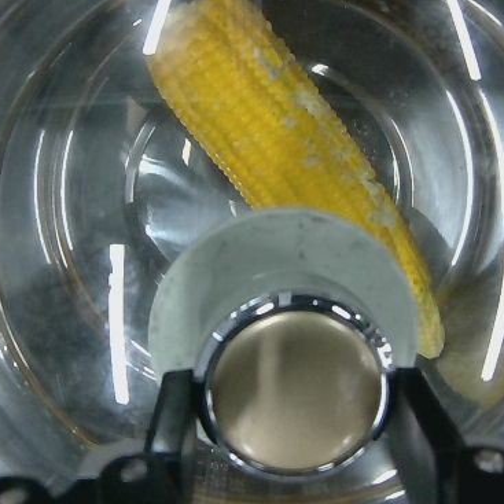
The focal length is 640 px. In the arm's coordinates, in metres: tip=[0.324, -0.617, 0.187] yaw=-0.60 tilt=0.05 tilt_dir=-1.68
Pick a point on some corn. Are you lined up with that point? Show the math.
Corn: pixel (228, 77)
Where the gripper would land: (291, 404)
Error right in the picture ≈ -0.015 m
Error up in the picture ≈ 0.082 m
Picture right, in the arm's axes = (cos(yaw), sin(yaw)) = (cos(-0.60), sin(-0.60)) = (0.825, -0.565)
Picture up, in the arm's axes = (-sin(yaw), cos(yaw)) = (0.565, 0.825)
Move = error right × picture right + error up × picture up = -0.015 × (0.825, -0.565) + 0.082 × (0.565, 0.825) = (0.034, 0.076) m
New position = tip + move = (0.324, -0.617) + (0.034, 0.076) = (0.358, -0.541) m
Length of the move = √(0.034² + 0.076²) = 0.083 m
Lined up (within 0.02 m)? 0.083 ≥ 0.02, so no
